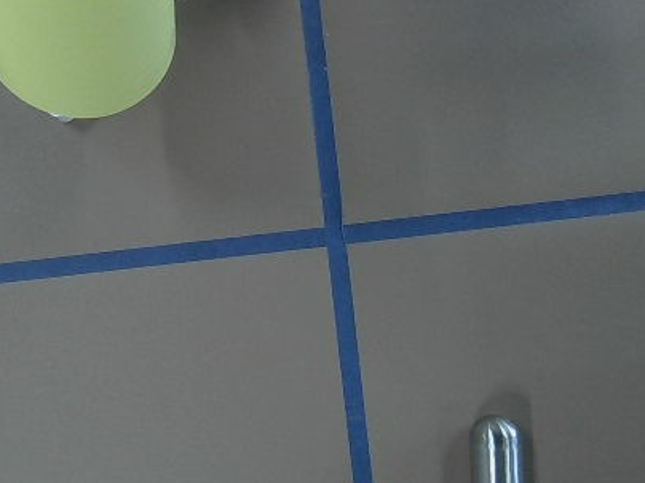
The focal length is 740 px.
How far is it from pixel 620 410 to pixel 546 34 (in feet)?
0.630

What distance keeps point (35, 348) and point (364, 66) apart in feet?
0.713

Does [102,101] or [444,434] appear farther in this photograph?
[444,434]

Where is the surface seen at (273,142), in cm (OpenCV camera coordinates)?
(-2.5, -4.9, 37.4)

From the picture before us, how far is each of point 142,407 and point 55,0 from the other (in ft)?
0.696

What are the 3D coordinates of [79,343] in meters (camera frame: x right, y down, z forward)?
(-0.122, 0.051, 0.363)

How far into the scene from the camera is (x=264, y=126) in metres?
0.374

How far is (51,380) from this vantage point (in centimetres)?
36.2

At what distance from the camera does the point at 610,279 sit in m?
0.383

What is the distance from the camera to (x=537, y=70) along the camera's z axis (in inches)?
15.11

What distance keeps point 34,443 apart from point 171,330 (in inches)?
3.55

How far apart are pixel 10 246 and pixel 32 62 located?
14.1cm

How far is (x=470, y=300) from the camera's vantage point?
1.240ft

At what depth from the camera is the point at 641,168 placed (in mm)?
386

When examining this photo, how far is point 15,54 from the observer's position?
0.820 feet

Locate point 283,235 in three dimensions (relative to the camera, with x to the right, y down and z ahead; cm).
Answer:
(-2.0, -0.3, 37.3)

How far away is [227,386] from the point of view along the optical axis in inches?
14.49

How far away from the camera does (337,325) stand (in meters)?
0.373

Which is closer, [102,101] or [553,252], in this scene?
[102,101]

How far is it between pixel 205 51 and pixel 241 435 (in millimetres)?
194

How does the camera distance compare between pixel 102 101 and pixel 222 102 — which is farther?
pixel 222 102
